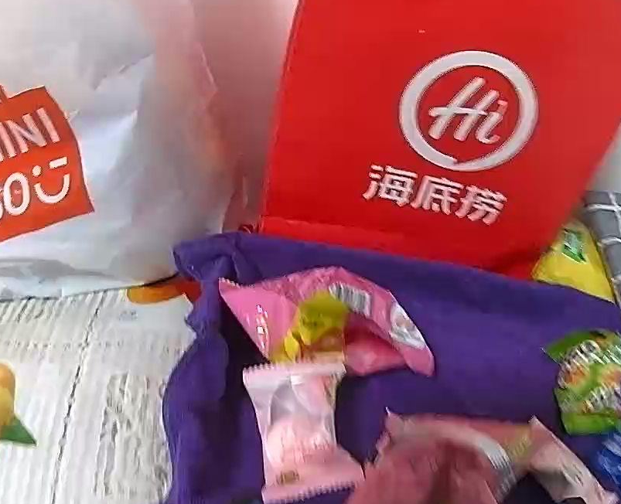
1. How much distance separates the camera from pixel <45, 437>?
around 22.8 centimeters
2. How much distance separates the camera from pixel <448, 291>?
around 34.6 centimeters
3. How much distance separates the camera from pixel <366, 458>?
around 24.2 centimeters
